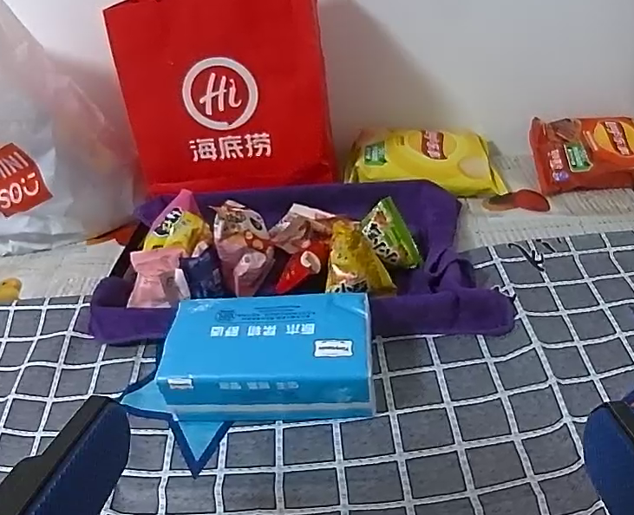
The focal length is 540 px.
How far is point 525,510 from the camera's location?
11.79 inches

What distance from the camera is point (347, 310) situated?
1.309 ft

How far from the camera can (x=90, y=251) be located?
24.27 inches

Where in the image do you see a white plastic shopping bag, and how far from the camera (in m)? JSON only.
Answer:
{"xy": [9, 144], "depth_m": 0.532}

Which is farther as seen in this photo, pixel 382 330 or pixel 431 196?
pixel 431 196

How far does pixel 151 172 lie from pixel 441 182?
346 mm

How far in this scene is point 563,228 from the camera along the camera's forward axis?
0.550 m

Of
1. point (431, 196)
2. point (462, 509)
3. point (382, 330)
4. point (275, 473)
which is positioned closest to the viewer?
point (462, 509)

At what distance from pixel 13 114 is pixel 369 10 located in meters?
0.438

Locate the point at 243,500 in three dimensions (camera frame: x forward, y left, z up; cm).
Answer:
(33.7, 5.2, -16.6)

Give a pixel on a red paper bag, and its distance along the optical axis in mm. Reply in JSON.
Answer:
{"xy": [222, 83], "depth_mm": 547}

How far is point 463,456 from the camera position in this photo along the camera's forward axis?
34.7cm

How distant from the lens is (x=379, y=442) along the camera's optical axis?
0.367m

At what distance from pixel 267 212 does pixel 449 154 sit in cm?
22.9

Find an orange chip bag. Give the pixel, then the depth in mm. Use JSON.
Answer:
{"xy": [599, 153], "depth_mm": 601}

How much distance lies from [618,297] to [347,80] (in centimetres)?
42.2

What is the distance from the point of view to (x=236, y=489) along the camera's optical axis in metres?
0.344

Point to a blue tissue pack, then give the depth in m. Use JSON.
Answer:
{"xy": [270, 352], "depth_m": 0.374}

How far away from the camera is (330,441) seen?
37.4 centimetres

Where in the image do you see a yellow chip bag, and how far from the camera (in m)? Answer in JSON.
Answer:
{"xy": [426, 159], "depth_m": 0.619}

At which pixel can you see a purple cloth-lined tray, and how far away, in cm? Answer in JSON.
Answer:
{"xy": [434, 304], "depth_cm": 42.9}

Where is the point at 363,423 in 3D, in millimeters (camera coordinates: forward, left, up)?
(382, -34, -123)

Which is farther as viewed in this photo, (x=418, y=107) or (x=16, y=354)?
(x=418, y=107)
